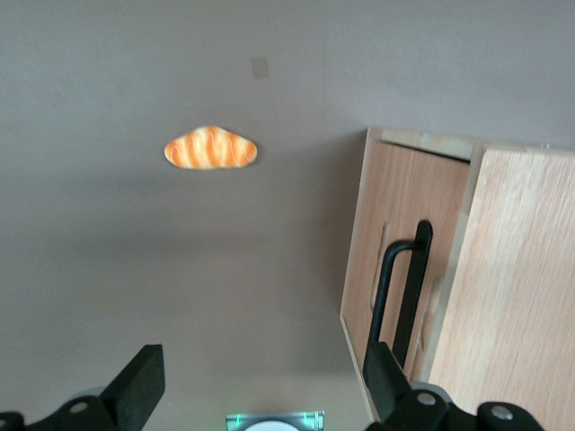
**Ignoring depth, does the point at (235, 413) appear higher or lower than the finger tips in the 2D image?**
lower

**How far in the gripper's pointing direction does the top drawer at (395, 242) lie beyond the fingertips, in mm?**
160

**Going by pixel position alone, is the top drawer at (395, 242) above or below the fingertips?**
above

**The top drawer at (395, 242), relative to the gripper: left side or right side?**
right

